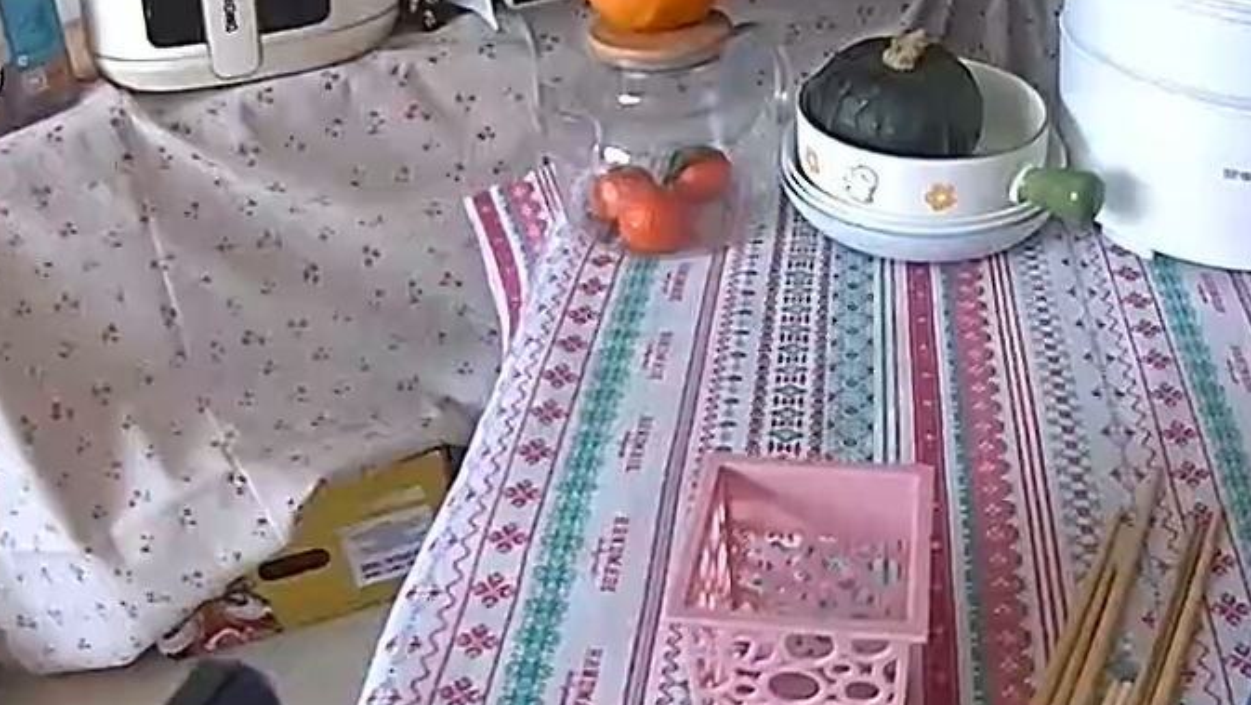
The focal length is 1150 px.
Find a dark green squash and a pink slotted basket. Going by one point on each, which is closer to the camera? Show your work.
Dark green squash: pixel (896, 90), depth ≈ 62.6 cm
Pink slotted basket: pixel (803, 570), depth ≈ 40.0 cm
Compare the depths: 40.0 < 62.6
Closer to the camera: pink slotted basket
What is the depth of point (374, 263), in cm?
79.2
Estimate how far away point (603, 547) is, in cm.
48.0
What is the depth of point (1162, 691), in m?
0.401
